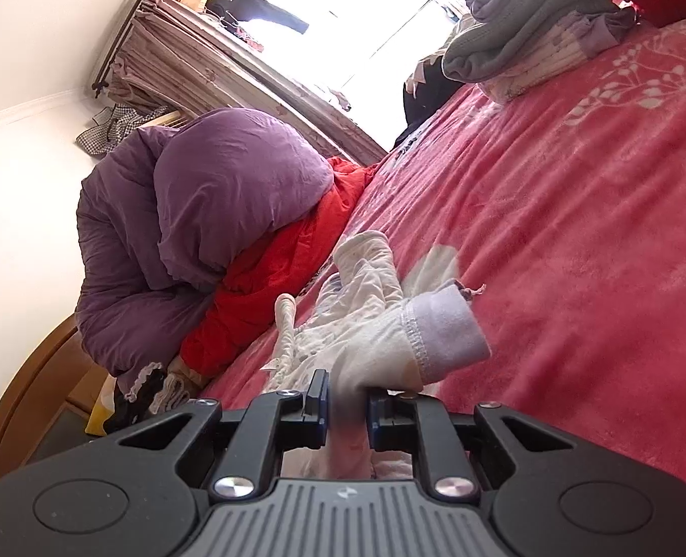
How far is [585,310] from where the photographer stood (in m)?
0.15

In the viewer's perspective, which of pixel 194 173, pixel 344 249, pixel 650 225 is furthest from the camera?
pixel 194 173

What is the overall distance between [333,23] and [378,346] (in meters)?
3.63

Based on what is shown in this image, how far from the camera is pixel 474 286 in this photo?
24.4cm

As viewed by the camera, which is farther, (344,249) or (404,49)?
(404,49)

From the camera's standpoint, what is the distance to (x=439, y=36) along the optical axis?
9.091ft

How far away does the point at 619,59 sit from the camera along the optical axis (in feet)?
0.79

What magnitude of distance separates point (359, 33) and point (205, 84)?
1.66 m

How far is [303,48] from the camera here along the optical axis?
276.3cm

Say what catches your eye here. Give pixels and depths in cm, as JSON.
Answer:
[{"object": "lilac cuff", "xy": [444, 322], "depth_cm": 11.2}, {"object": "purple duvet", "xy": [197, 231], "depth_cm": 73.2}]

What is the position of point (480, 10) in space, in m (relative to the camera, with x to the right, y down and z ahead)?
(0.166, -0.328, 0.350)

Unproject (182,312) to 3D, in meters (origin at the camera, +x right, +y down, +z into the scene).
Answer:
(-0.399, 0.082, 0.873)

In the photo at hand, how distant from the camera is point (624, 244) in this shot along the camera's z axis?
152 mm

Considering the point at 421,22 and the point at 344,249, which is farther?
the point at 421,22

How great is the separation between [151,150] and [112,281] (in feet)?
1.18

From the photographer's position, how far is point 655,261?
0.423ft

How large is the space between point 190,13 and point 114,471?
2670 mm

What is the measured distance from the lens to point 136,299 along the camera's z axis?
0.88 m
